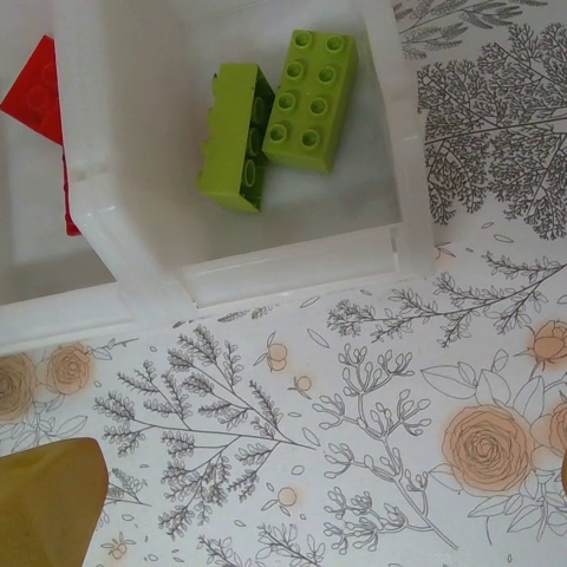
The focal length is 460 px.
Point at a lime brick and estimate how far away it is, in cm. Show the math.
Location: (281, 112)
Edge pixels: (295, 167), (329, 32)
Apparent size = √((329 − 295)² + (167 − 32)²) = 139 px
Actual size ≈ 6.6 cm
Depth = focal length × actual size / apparent size = 460 × 6.6 / 139 = 21.8 cm
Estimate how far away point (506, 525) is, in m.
0.20
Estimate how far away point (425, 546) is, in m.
0.21
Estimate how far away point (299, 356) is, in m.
0.23
